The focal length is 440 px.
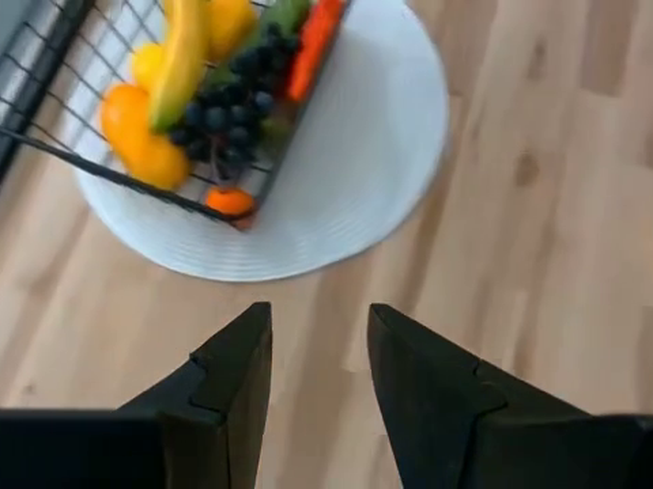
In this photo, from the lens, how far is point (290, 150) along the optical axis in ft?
1.36

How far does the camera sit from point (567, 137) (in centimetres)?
43.0

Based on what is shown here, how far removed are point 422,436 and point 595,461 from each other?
0.04m

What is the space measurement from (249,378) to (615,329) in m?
0.41

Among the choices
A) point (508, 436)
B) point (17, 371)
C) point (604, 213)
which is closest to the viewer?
point (508, 436)

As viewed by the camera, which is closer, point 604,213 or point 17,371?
point 17,371

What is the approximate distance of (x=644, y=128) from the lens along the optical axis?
0.43m

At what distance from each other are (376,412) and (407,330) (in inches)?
11.69

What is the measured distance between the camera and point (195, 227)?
1.288 feet

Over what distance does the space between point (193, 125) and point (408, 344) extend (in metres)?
0.32

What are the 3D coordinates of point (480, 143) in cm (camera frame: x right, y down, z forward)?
(14.3, -9.5, 42.5)

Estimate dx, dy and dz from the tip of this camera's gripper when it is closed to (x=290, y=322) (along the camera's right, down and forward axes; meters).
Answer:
(-0.032, 0.047, 0.266)

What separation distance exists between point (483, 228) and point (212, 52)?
0.29 metres

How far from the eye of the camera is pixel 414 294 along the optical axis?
0.39m

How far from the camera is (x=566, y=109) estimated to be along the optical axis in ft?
1.44

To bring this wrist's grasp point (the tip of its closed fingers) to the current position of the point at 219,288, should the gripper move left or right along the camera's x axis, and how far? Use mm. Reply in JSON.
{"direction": "left", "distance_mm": 95}

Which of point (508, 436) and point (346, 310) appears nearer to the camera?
point (508, 436)

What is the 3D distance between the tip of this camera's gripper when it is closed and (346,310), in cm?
27.3

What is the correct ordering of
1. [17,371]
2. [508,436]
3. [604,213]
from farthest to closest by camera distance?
[604,213] > [17,371] > [508,436]

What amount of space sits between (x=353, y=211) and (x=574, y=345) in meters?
0.22

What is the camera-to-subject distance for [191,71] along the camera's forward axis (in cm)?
36.0

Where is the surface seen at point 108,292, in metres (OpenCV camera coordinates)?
(-0.195, 0.043, 0.376)

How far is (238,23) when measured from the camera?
1.322 feet

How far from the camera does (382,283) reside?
387mm

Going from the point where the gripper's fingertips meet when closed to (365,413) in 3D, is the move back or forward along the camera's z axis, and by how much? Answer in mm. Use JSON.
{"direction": "forward", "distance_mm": 250}

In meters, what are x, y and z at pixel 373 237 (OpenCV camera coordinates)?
(0.040, -0.007, 0.396)

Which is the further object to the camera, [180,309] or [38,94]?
[38,94]
